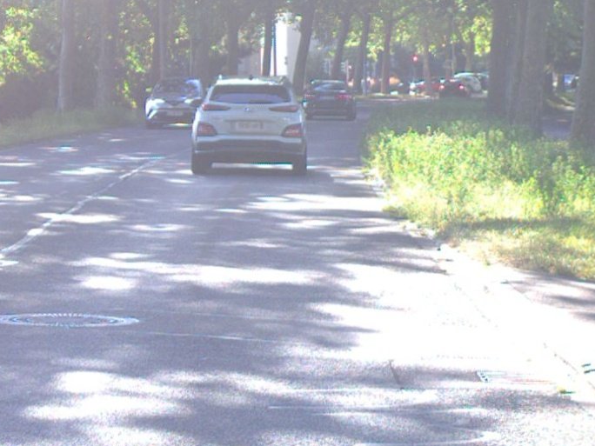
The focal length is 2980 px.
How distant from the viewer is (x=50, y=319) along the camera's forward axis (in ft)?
62.2

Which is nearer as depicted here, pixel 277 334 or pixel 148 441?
pixel 148 441

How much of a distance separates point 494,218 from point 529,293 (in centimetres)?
828

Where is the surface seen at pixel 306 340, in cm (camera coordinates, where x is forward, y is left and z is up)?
(1769, -5, -69)

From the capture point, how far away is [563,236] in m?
25.6

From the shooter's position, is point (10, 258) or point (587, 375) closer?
point (587, 375)

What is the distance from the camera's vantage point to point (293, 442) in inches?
498

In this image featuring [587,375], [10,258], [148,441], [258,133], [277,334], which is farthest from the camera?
[258,133]

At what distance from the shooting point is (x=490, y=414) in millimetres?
13903

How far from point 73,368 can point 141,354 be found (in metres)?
0.78

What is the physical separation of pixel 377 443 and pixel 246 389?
226cm

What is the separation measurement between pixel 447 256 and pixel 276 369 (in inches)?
384

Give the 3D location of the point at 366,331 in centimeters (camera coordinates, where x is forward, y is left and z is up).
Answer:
(1814, -42, -65)

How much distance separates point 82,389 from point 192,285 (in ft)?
23.0

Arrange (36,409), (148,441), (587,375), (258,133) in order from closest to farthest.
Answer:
(148,441) < (36,409) < (587,375) < (258,133)

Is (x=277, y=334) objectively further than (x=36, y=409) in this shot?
Yes

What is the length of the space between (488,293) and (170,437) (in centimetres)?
852

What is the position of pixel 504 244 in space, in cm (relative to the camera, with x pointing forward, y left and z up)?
(2511, -174, -18)

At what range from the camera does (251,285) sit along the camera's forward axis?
2190 centimetres

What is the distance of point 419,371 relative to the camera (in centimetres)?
1601

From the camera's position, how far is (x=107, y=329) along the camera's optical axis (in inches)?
723

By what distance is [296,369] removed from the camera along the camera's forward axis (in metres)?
15.8

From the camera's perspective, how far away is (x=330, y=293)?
20967 mm
